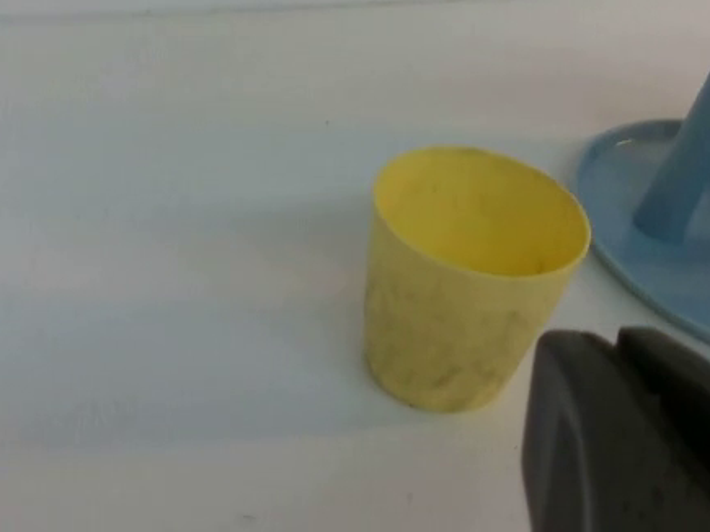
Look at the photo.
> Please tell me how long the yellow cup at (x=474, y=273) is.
Roughly 10.3cm.
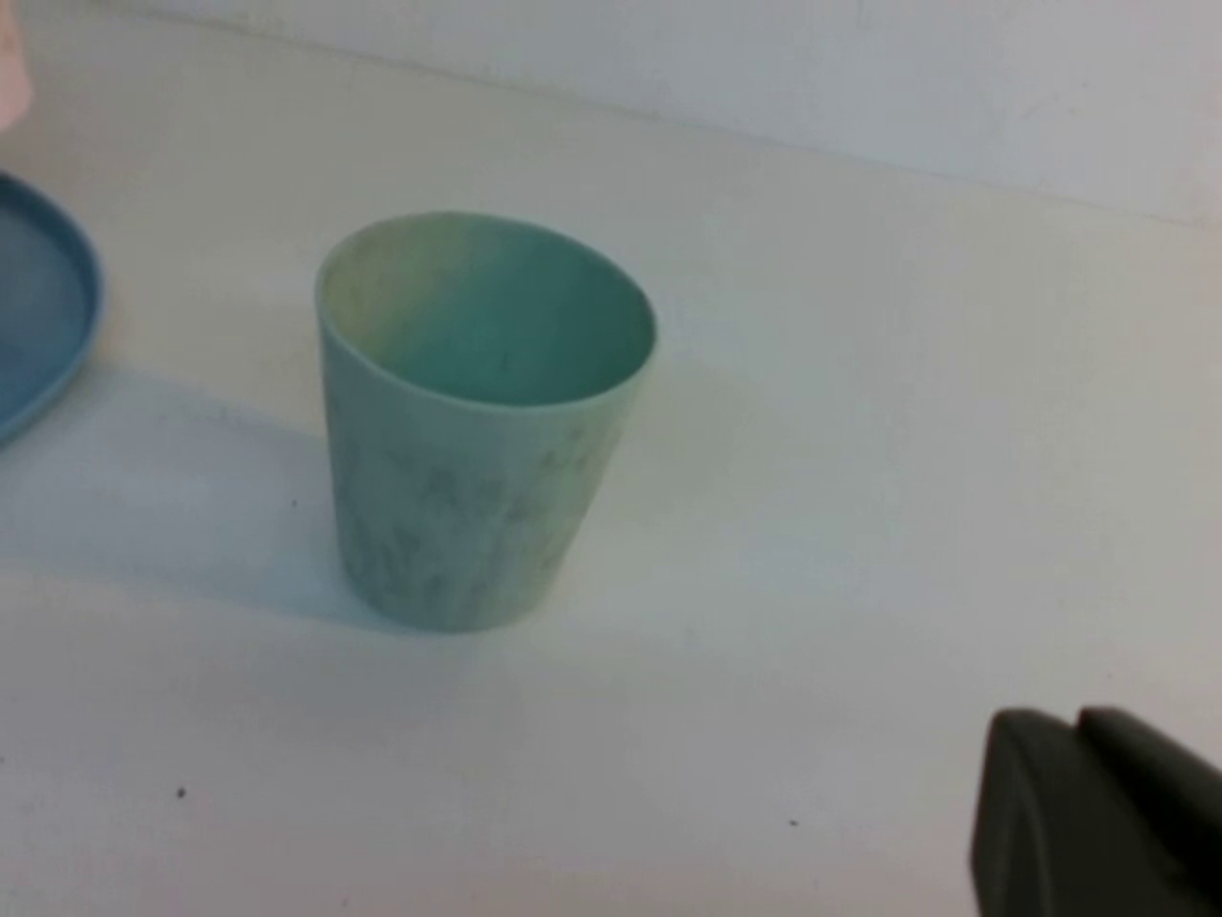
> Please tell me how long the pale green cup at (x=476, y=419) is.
Roughly 10.6cm.
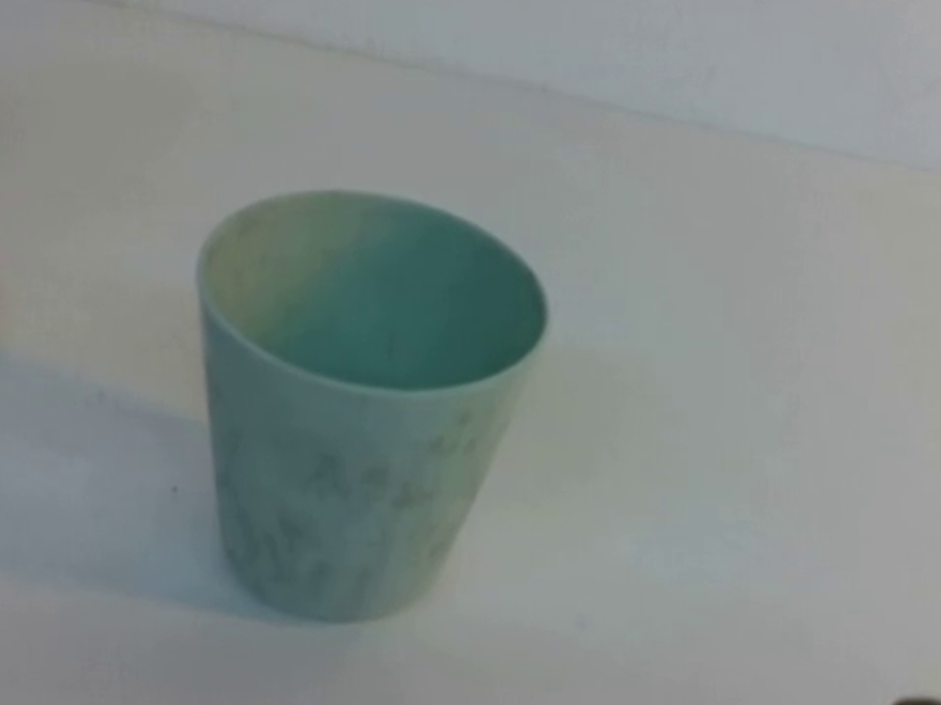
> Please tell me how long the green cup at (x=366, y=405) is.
Roughly 10.6cm.
